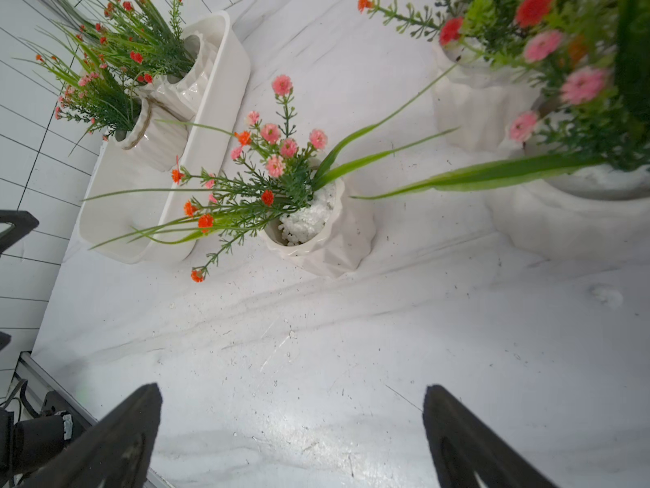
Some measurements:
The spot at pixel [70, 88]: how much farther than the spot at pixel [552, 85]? Approximately 19.8 cm.
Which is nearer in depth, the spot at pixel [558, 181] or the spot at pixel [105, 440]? The spot at pixel [105, 440].
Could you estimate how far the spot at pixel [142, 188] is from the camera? Approximately 47.4 cm.
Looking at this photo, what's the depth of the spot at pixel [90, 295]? Approximately 46.6 cm.
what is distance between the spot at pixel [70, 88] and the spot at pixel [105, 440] Approximately 46.0 cm.
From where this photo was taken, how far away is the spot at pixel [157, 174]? Approximately 46.2 cm.
